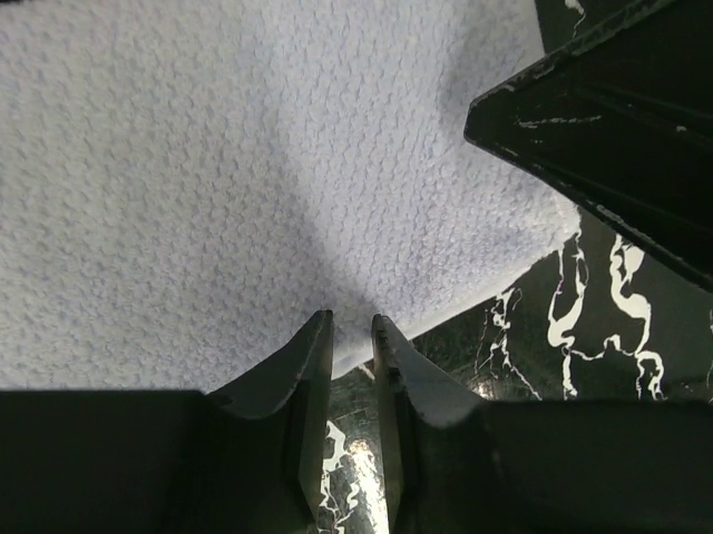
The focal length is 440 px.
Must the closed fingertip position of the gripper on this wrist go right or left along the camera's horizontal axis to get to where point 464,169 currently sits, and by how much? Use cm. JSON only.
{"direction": "right", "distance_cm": 3.8}

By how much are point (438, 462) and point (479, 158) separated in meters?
0.12

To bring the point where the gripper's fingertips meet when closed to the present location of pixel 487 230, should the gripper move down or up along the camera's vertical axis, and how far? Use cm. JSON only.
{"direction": "up", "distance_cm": 3.4}

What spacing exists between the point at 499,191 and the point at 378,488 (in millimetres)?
140

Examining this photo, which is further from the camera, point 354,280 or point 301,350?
point 354,280

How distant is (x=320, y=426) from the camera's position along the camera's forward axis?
112 millimetres

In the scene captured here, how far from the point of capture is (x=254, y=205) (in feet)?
0.45

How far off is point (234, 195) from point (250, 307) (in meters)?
0.04

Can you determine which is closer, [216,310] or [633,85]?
[633,85]

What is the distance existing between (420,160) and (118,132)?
92mm

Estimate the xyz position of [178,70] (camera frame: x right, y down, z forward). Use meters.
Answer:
(-0.051, -0.057, 0.121)

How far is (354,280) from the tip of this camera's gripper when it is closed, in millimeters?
17

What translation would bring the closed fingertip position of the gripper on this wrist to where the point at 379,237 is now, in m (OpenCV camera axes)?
(0.009, -0.031, 0.002)

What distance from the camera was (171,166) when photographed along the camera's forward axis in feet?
0.42

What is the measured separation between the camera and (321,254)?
149 millimetres

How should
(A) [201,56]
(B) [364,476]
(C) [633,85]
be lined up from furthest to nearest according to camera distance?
1. (B) [364,476]
2. (A) [201,56]
3. (C) [633,85]

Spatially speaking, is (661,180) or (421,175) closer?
(661,180)

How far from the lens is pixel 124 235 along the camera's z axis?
13.1 cm

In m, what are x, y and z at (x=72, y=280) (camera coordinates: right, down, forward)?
(-0.086, 0.003, 0.130)

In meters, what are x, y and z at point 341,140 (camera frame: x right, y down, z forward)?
(-0.005, -0.042, 0.138)

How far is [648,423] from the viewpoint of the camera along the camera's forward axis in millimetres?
33

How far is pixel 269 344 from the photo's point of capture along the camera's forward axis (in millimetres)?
154

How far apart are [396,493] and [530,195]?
0.371ft

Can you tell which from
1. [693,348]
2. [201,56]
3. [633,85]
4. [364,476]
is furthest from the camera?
[693,348]

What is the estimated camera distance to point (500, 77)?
140mm

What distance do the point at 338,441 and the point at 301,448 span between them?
4.43 inches

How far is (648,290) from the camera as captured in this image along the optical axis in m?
0.22
